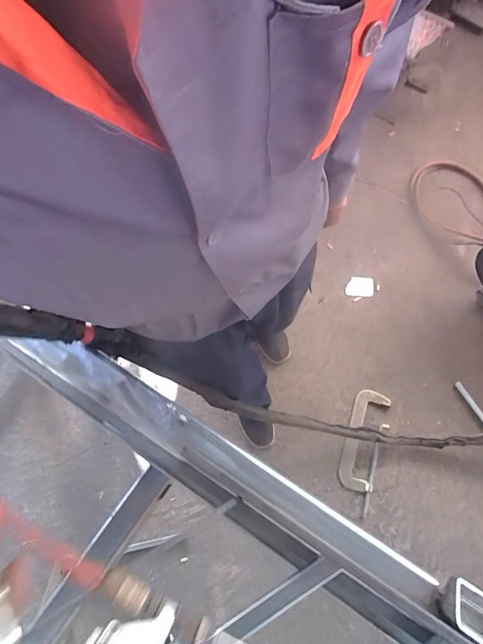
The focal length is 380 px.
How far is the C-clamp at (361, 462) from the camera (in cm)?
125.9
